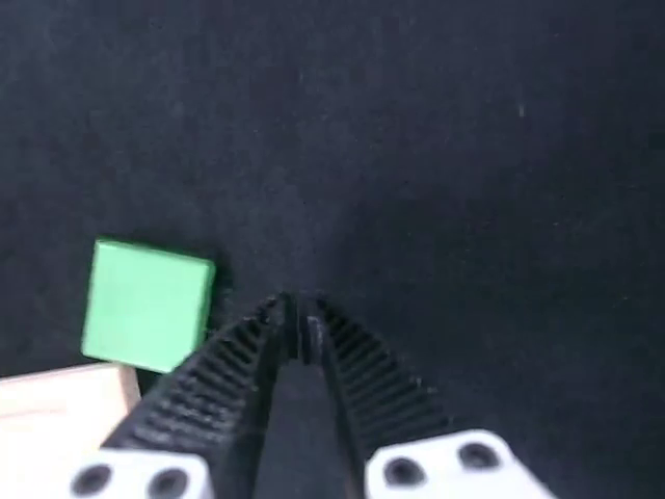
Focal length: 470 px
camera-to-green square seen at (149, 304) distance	0.143 m
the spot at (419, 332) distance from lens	0.142 m
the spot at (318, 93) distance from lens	0.141 m
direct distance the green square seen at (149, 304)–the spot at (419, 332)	0.082 m
